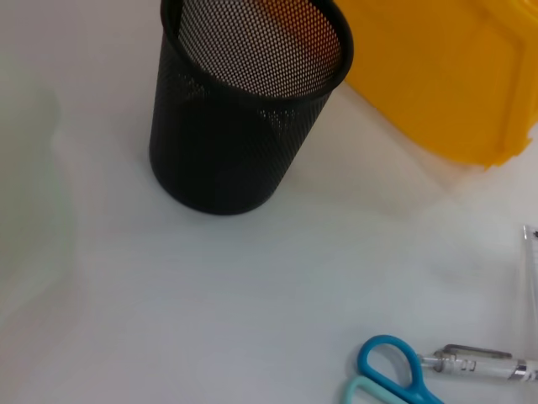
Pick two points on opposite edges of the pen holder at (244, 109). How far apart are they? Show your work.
Actual size ≈ 7.9 cm
Edge pixels: (154, 97), (320, 111)
Size in the image = √((320 - 154)² + (111 - 97)²) = 167 px
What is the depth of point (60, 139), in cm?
28.1
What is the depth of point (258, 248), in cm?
28.2
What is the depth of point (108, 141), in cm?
28.9
